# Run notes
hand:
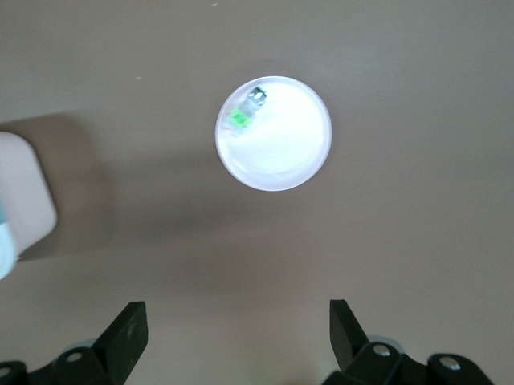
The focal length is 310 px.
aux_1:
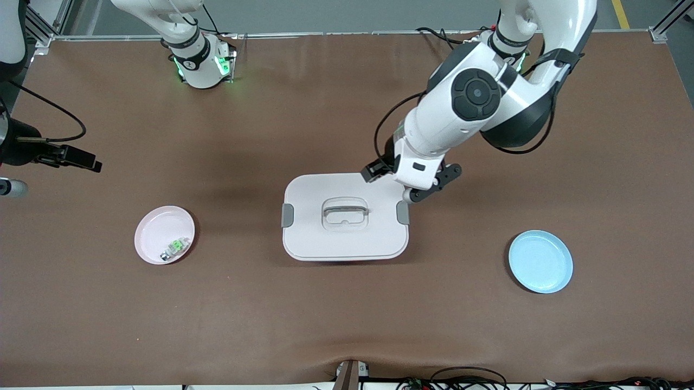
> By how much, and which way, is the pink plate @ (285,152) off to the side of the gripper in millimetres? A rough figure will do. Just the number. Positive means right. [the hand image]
59
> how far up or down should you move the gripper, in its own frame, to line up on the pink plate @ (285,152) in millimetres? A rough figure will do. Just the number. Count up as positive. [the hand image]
86
